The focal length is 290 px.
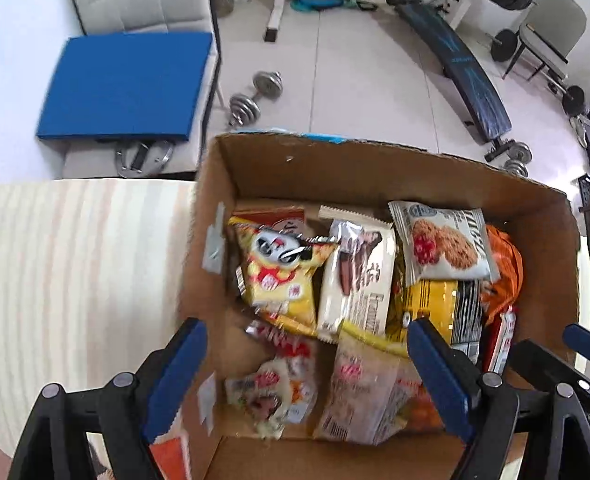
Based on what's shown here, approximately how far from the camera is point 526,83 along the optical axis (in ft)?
4.399

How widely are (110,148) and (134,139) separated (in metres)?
0.077

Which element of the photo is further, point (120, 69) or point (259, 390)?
point (120, 69)

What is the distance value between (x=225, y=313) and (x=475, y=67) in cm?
157.4

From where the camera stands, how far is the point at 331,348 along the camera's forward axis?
0.794ft

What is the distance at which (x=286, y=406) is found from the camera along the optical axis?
0.221 metres

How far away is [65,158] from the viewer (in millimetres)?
543

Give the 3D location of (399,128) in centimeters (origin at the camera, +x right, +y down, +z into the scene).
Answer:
(44.8, -48.1, 112.3)

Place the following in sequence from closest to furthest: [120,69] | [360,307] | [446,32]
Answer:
[360,307] → [120,69] → [446,32]

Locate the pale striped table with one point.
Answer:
[61,259]

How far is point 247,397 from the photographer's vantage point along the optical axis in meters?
0.225

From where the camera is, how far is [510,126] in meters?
1.077

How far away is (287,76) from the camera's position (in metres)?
1.137

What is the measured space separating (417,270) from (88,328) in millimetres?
355

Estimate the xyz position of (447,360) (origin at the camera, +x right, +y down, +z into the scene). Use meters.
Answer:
(0.051, 0.041, 0.082)

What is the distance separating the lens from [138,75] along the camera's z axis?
1.722 feet

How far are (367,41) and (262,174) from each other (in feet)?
4.819

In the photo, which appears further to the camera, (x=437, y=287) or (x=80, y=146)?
(x=80, y=146)
